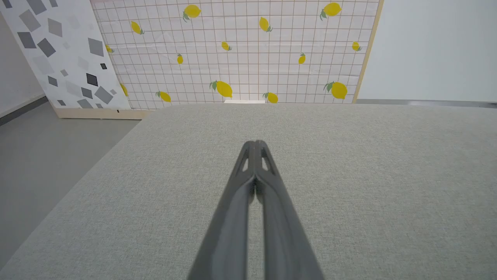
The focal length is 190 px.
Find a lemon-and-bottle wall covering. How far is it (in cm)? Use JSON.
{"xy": [204, 51], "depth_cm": 90.0}
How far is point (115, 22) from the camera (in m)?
0.848
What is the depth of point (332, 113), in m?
0.427
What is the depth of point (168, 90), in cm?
103.1
